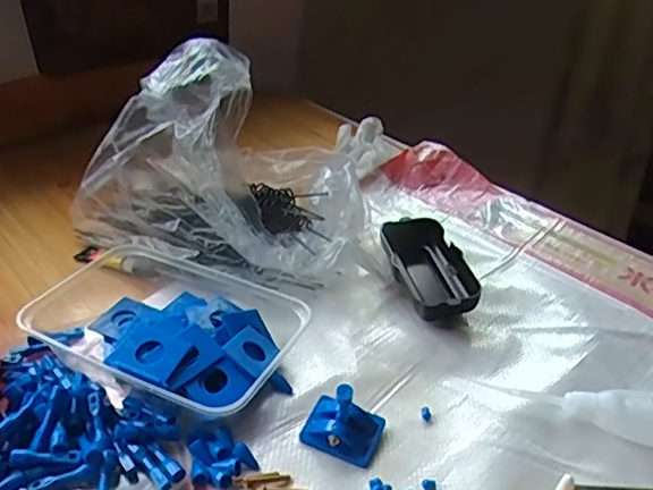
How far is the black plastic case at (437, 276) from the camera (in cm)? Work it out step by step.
Edges: (401, 218), (457, 315)
Real size ~ 8.8 cm
Size in pixels = sqrt((457 - 401)**2 + (315 - 218)**2) = 112 px
Focal length ~ 640 px
Distance = focal length * real size / size in pixels = 640 * 8.8 / 112 = 50.3 cm
